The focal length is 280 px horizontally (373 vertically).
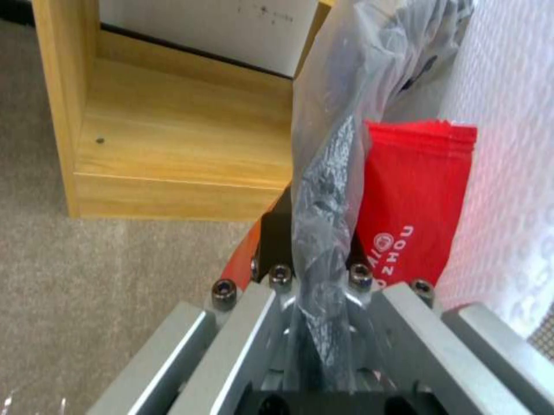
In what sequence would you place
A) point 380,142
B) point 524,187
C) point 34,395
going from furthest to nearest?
point 34,395, point 380,142, point 524,187

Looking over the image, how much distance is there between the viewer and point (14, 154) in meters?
0.55

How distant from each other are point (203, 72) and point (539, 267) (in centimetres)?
80.4

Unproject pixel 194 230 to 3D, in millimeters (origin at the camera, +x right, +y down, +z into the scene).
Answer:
(-178, 39, 610)

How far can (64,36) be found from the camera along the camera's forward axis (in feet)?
1.31

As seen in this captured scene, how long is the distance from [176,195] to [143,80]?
0.26 meters

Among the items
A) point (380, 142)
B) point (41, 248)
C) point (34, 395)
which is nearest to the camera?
point (380, 142)

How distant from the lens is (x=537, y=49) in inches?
3.98

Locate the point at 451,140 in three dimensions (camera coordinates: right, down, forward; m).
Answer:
(0.075, -0.021, 0.120)

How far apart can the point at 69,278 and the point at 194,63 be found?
514mm

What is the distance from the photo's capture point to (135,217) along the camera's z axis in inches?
22.39

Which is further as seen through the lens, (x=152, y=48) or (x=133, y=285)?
(x=152, y=48)

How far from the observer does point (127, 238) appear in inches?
21.46

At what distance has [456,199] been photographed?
124 mm

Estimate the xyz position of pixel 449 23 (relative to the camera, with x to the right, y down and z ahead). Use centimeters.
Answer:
(8.4, -6.6, 13.5)

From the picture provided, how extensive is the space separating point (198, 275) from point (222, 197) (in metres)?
0.13

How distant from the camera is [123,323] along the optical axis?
0.47 m

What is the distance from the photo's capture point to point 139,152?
0.55 metres

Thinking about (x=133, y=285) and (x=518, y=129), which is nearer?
(x=518, y=129)

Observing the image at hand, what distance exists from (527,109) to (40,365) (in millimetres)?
563

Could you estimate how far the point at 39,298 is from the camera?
443mm

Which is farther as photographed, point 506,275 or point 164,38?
point 164,38
